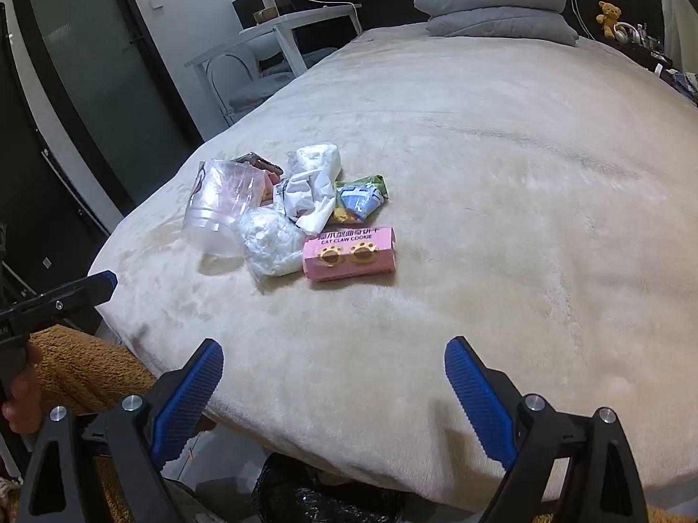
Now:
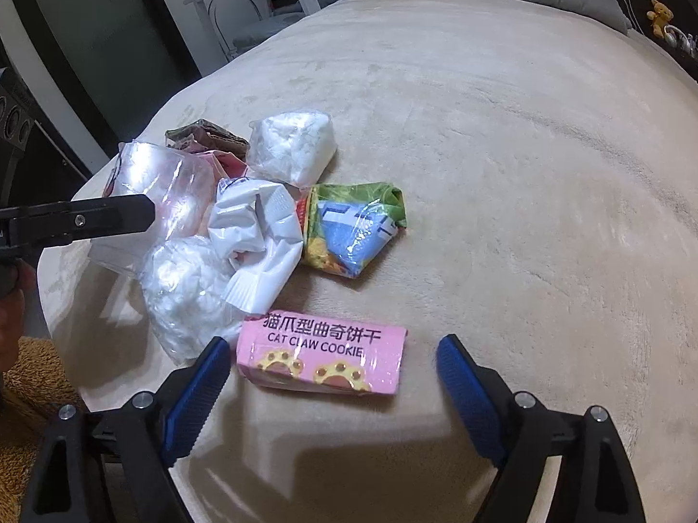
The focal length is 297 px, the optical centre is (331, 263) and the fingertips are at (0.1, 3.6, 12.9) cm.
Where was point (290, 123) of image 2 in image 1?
[315, 150]
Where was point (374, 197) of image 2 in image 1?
[368, 182]
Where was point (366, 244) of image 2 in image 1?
[366, 202]
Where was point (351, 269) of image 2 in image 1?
[360, 216]
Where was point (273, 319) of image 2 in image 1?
[323, 235]
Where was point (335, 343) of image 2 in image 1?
[357, 236]
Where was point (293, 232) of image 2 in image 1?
[330, 192]
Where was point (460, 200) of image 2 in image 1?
[418, 183]
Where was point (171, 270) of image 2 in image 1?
[261, 218]
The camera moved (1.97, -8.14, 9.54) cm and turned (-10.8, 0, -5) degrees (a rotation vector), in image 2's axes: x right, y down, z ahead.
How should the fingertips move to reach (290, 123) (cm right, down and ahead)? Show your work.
In image 1: (315, 150)
Lens distortion: small
With the camera's turn undone = (315, 150) rotated by (10.8, 0, 5) degrees = (327, 79)
Disparity in y = 79 - 123 = -44 px
Pixels from centre = 79 - 263 = -184 px
Depth = (focal length * move down - pixels from centre * move ahead) / disparity = (297 * (-8.14) - (-184) * 9.54) / (-44) = (-2417.58 - (-1755.36)) / (-44) = -662.22 / (-44) = 15.1 cm
Right of the camera: about -2.2 cm
Down from the camera: about -7.9 cm
From the fingertips = (right, down, depth) - fingertips = (-2.2, -7.9, 15.1) - (0.1, 3.6, 12.9) = (-2.3, -11.5, 2.2) cm
If I closed now, would that point be between the fingertips? no
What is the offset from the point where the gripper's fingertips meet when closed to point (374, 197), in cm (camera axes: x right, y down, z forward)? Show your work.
In image 1: (368, 182)
Lens distortion: small
With the camera's turn undone = (368, 182) rotated by (10.8, 0, 5) degrees = (381, 122)
Disparity in y = 122 - 197 = -75 px
Pixels from centre = 122 - 263 = -141 px
Depth = (focal length * move down - pixels from centre * move ahead) / disparity = (297 * (-8.14) - (-141) * 9.54) / (-75) = (-2417.58 - (-1345.14)) / (-75) = -1072.44 / (-75) = 14.3 cm
Right of the camera = (x - centre x) * depth / focal length = (374 - 331) * 14.3 / 297 = 2.1 cm
Down from the camera = (y - centre y) * depth / focal length = (197 - 263) * 14.3 / 297 = -3.2 cm
From the fingertips = (right, down, depth) - fingertips = (2.1, -3.2, 14.3) - (0.1, 3.6, 12.9) = (2.0, -6.8, 1.4) cm
If I closed now, would that point be between the fingertips? no
